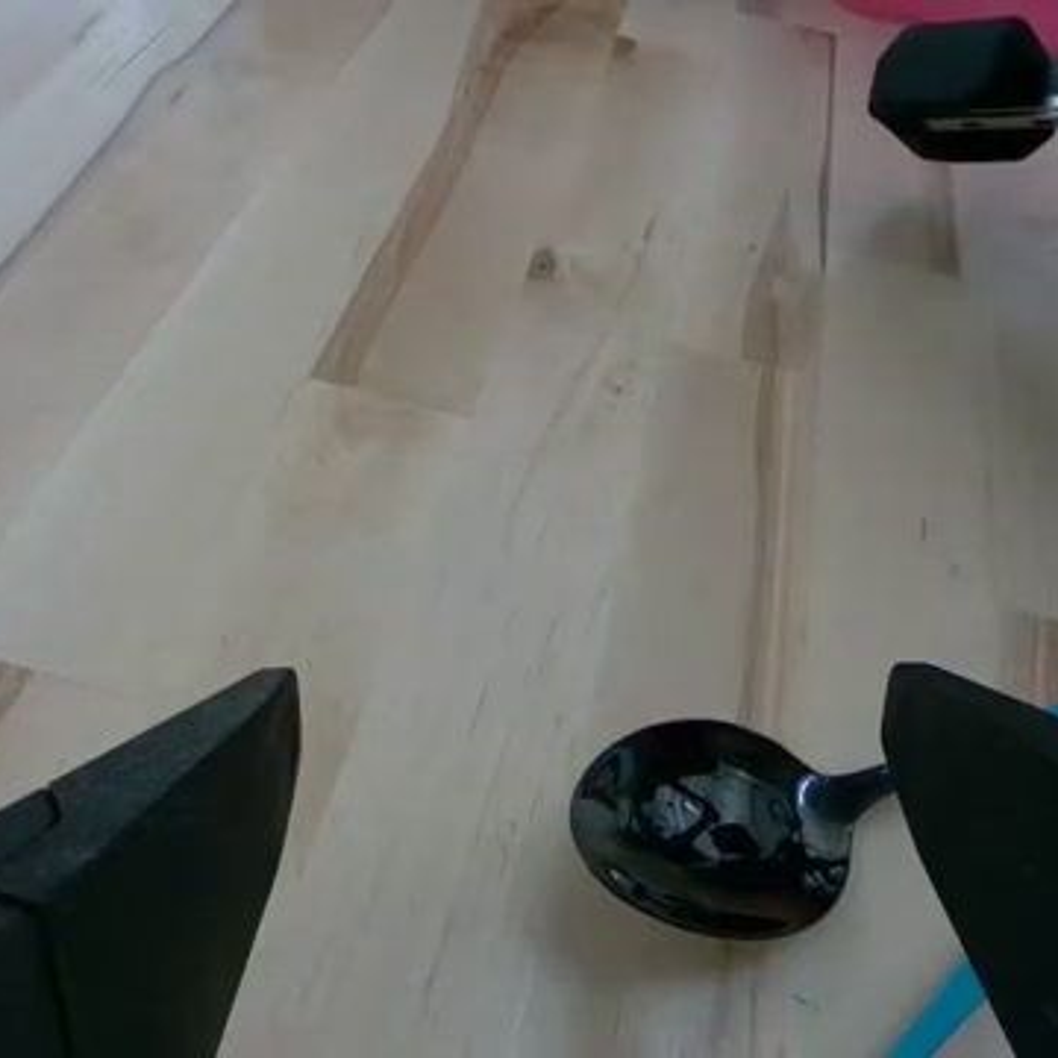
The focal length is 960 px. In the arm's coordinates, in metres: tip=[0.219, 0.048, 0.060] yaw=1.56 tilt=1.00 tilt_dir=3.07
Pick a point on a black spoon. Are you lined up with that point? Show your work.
Black spoon: at (712, 824)
Going straight down, the gripper lands at: (527, 903)
Error right in the image ≈ 0.029 m
Error up in the image ≈ 0.006 m
Image right, in the arm's axes = (cos(yaw), sin(yaw)) = (cos(1.56), sin(1.56)) = (0.011, 1.000)
Image up, in the arm's axes = (-sin(yaw), cos(yaw)) = (-1.000, 0.011)
Move = error right × image right + error up × image up = 0.029 × (0.011, 1.000) + 0.006 × (-1.000, 0.011) = (-0.006, 0.029) m
Target = tip + move = (0.219, 0.048) + (-0.006, 0.029) = (0.213, 0.077) m
Length of the move = √((-0.006)² + 0.029²) = 0.030 m
Lined up (within 0.02 m)? 0.030 ≥ 0.02, so no
